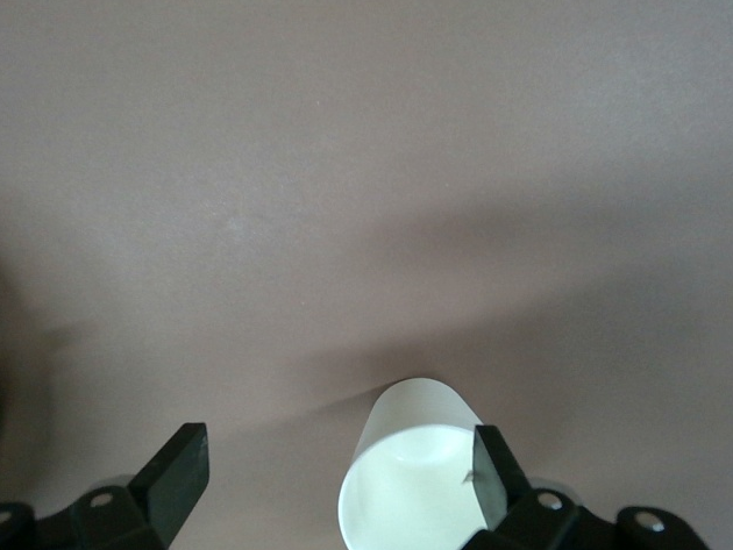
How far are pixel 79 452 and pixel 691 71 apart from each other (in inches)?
16.01

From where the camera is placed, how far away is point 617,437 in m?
0.257

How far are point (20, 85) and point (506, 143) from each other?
0.875ft

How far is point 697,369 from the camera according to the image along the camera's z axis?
250 mm

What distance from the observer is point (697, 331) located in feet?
0.812

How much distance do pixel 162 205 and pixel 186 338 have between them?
7.7 cm

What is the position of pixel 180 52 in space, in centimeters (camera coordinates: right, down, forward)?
(-10.0, -11.9, 24.2)

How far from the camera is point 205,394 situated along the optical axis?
0.265 m

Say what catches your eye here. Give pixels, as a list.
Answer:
- cup (412, 484)

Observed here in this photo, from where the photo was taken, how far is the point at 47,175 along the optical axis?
253 millimetres

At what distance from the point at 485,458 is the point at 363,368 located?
0.433 feet

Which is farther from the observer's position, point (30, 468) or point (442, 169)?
point (30, 468)

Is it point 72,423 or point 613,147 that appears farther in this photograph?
point 72,423

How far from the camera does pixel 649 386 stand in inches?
9.93

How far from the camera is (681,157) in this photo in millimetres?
237

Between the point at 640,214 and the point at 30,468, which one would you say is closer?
the point at 640,214

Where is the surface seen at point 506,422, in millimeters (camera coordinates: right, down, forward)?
(81, 85, 259)

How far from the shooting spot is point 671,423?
0.254m
